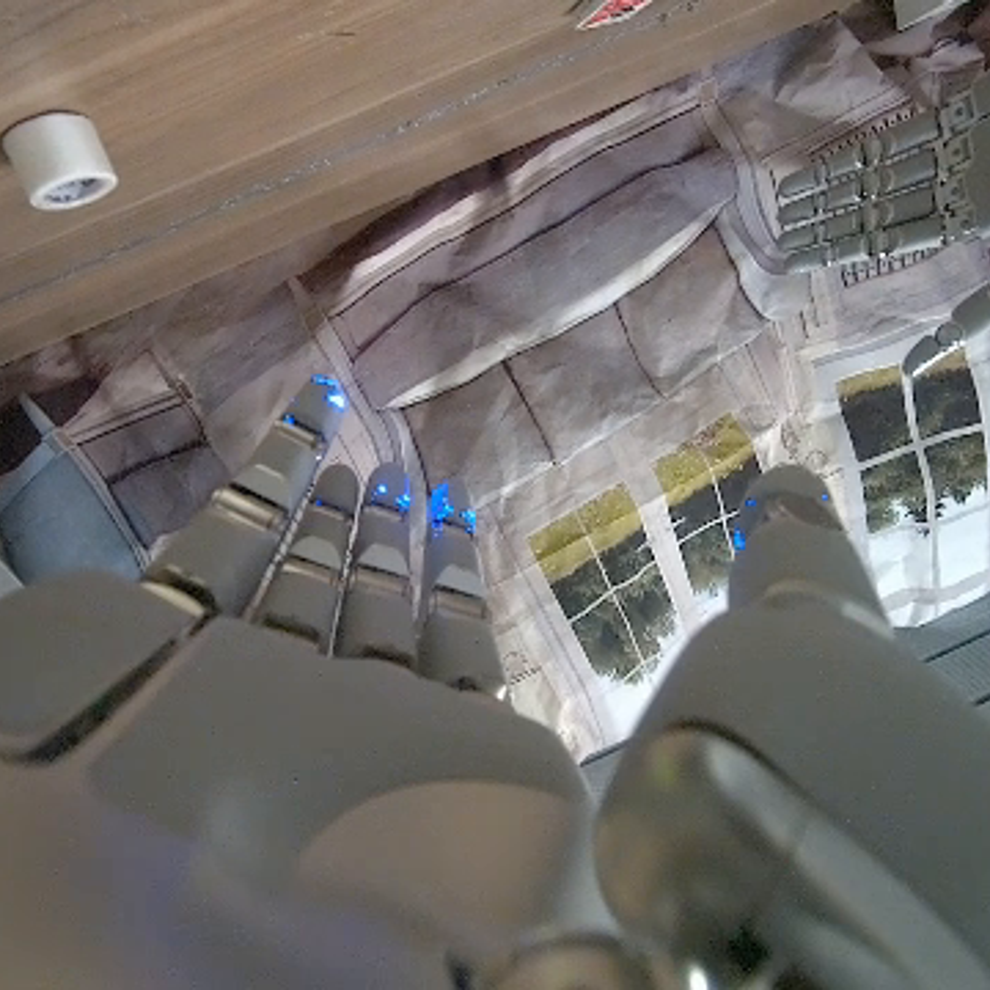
The span of the small white roll near (56, 149) from edge to edge is 4.0 cm.
Relative to the camera, the small white roll near (56, 149) sits at a depth of 27.9 cm.
